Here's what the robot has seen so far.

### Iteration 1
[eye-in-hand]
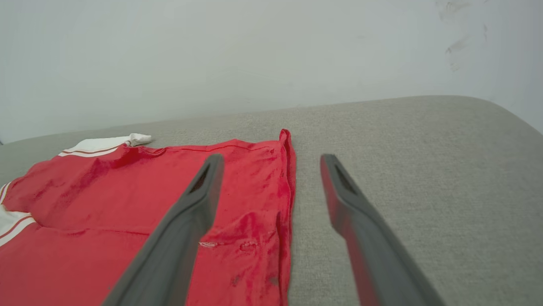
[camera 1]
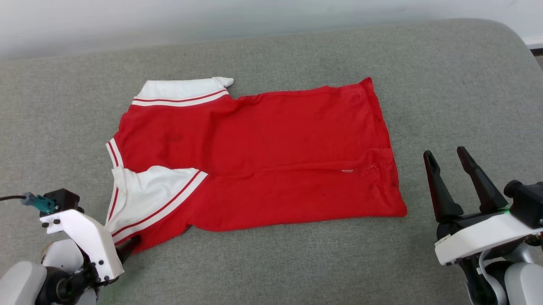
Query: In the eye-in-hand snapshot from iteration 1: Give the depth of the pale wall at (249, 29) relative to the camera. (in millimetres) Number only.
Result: 530

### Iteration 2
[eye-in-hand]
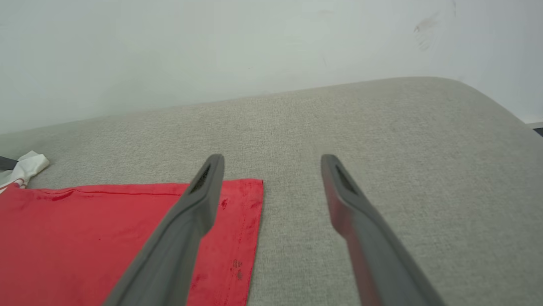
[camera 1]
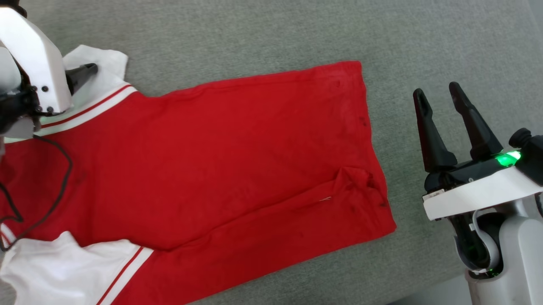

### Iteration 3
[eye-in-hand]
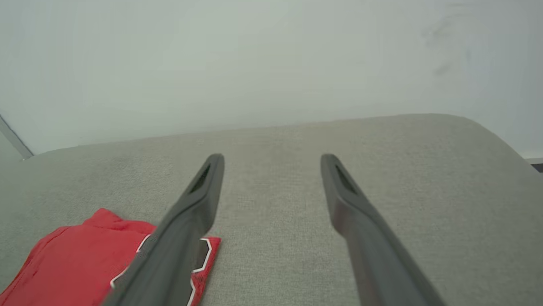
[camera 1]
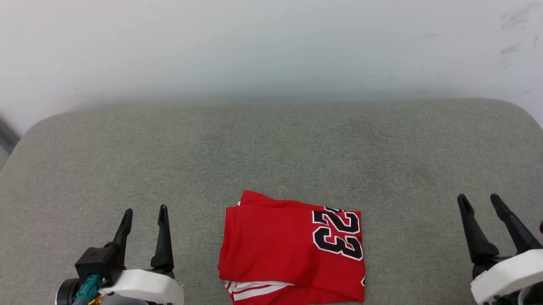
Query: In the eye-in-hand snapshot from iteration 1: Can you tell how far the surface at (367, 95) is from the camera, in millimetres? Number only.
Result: 600
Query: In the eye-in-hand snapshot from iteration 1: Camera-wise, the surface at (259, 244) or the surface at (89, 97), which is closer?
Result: surface at (259, 244)
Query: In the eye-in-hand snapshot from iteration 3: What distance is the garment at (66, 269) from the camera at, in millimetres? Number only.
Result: 259
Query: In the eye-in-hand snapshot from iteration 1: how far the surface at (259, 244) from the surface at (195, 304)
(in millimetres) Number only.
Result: 68
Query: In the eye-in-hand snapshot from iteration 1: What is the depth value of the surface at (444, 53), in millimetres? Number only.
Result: 526
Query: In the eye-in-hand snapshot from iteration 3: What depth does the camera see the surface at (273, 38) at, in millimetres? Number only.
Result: 588
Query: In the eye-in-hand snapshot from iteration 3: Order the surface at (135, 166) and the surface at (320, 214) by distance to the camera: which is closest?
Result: surface at (320, 214)
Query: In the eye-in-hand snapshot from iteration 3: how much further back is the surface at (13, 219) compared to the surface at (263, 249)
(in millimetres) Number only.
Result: 116
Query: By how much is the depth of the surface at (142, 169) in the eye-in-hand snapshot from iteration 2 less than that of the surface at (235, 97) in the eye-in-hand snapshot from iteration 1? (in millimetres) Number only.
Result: 357
